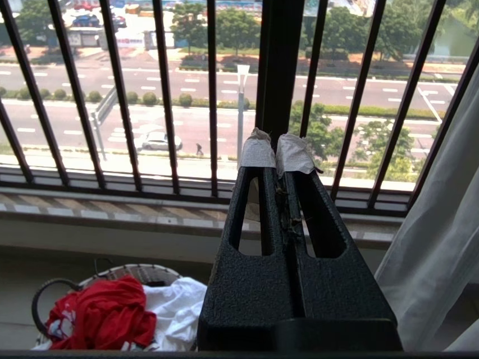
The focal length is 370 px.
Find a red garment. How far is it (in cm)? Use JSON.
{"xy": [103, 309], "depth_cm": 80.1}
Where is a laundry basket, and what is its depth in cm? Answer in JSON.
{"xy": [155, 275], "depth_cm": 96.5}
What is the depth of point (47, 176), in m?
1.223
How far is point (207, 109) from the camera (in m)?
1.039
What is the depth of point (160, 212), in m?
1.182
